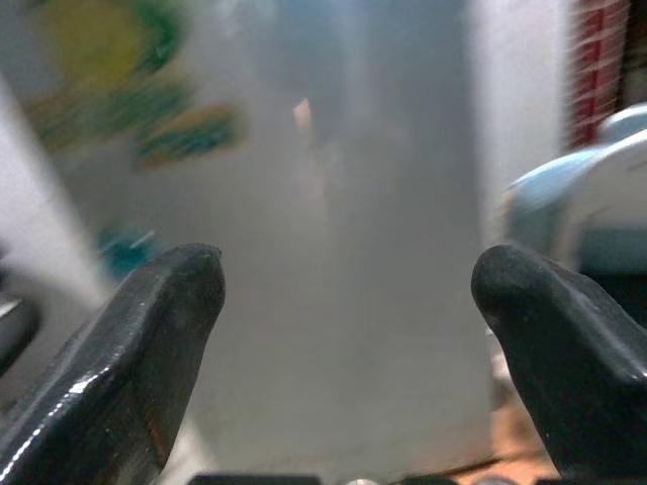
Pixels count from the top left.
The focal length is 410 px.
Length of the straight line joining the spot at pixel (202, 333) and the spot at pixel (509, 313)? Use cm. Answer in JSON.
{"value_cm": 6.7}
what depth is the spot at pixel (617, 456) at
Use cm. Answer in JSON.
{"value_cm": 6.0}
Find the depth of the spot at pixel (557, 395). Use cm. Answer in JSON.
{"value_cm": 7.3}
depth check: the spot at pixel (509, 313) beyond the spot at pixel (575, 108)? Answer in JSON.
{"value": false}
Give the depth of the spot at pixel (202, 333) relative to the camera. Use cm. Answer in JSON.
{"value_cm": 9.1}
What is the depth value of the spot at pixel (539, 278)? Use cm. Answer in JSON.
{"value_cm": 7.8}
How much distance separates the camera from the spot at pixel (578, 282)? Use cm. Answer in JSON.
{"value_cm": 7.3}
